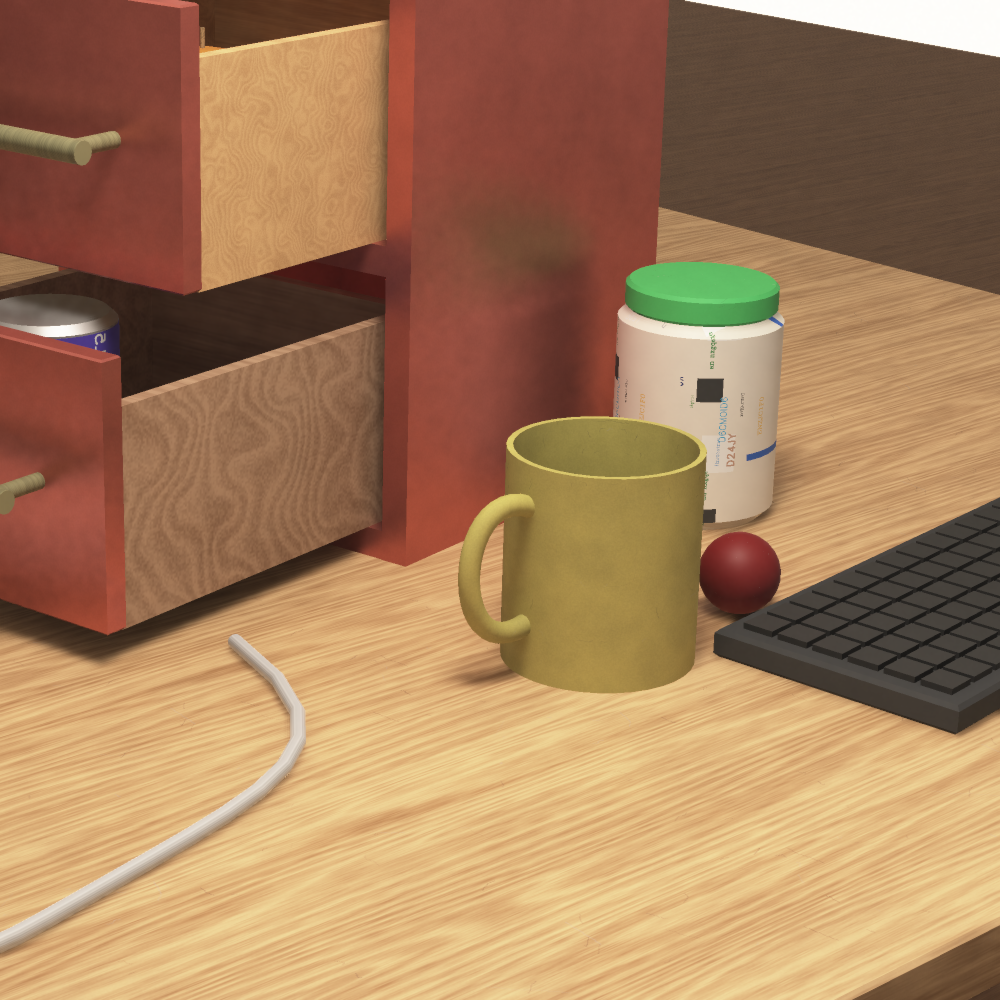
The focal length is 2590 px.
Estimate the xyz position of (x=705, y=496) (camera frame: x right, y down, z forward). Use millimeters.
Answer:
(107, -2, 1355)

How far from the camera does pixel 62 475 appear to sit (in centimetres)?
115.5

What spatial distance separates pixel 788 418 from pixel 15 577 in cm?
54.5

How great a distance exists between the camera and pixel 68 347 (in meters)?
1.139

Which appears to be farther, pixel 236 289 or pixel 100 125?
pixel 236 289

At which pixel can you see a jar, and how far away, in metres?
(707, 373), 1.332 metres

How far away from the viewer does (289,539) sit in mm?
1261

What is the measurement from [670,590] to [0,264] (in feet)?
2.766

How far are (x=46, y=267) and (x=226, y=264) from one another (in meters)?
0.698

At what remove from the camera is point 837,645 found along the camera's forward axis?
117.7 cm

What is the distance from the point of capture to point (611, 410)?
143.3 cm

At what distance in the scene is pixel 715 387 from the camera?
4.380 ft

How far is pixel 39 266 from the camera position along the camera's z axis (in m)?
1.847

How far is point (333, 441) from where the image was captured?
4.176 ft

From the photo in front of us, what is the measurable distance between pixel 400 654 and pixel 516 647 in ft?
0.188

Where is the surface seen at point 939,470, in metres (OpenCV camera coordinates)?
(0.249, -0.017, 1.472)

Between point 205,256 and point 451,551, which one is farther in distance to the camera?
point 451,551

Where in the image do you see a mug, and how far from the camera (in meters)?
[594, 554], 1.139 meters

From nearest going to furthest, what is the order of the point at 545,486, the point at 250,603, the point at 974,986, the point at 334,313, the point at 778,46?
the point at 974,986 < the point at 545,486 < the point at 250,603 < the point at 334,313 < the point at 778,46
